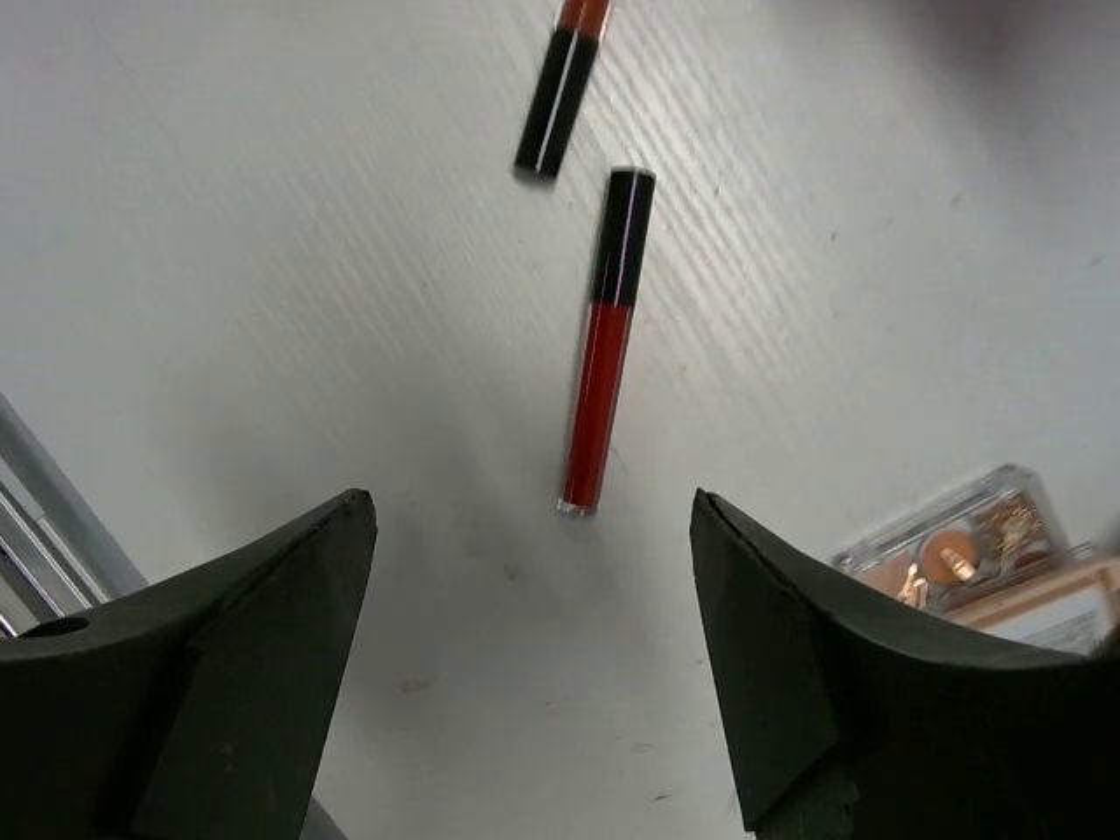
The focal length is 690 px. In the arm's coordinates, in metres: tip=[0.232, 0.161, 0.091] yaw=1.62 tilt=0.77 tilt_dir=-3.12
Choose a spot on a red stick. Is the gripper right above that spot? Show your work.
Red stick: pixel (595, 375)
Spot straight below the gripper: (536, 456)
Offset right in the image ≈ 0.018 m
Offset up in the image ≈ 0.026 m
Image right, in the arm's axes = (cos(yaw), sin(yaw)) = (cos(1.62), sin(1.62)) = (-0.049, 0.999)
Image up, in the arm's axes = (-sin(yaw), cos(yaw)) = (-0.999, -0.049)
Move = offset right × image right + offset up × image up = 0.018 × (-0.049, 0.999) + 0.026 × (-0.999, -0.049) = (-0.027, 0.017) m
New position = tip + move = (0.232, 0.161) + (-0.027, 0.017) = (0.205, 0.178) m
Length of the move = √((-0.027)² + 0.017²) = 0.032 m
Lined up (within 0.02 m)? 0.032 ≥ 0.02, so no
